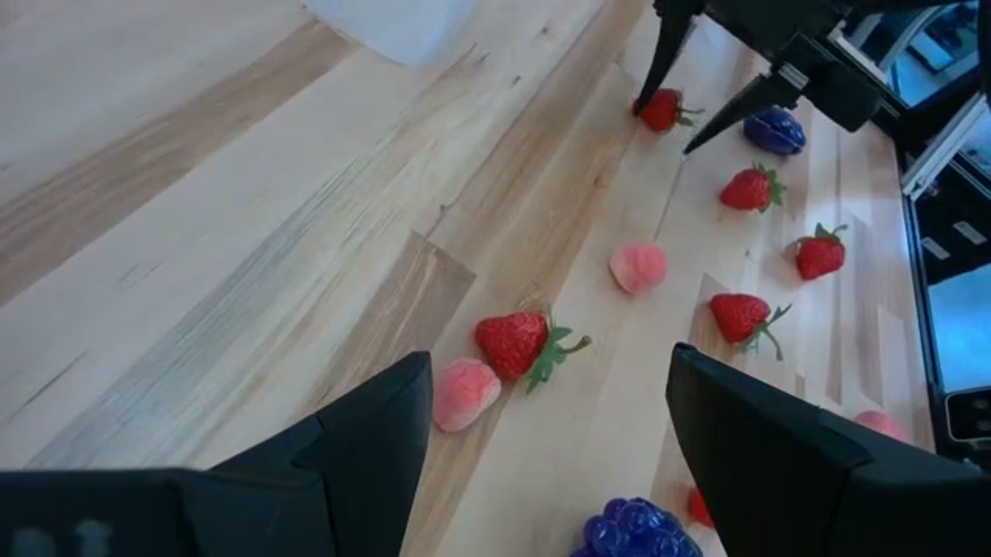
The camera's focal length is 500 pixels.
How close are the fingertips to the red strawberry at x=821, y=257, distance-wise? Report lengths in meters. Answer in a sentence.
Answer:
The gap is 0.368 m.
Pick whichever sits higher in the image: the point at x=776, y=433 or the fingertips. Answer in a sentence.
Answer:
The fingertips are higher in the image.
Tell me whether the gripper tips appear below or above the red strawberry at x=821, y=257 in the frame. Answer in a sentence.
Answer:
In the frame, the gripper tips are below the red strawberry at x=821, y=257.
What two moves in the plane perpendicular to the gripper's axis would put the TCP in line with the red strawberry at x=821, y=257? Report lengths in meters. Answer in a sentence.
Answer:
The gripper should go 0.238 m right and 0.057 m down.
